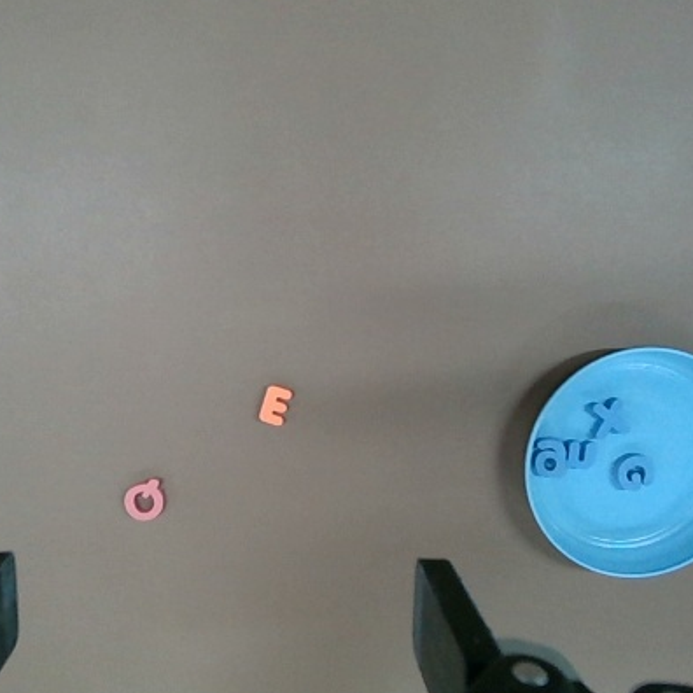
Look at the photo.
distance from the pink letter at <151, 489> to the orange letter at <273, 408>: 13 centimeters
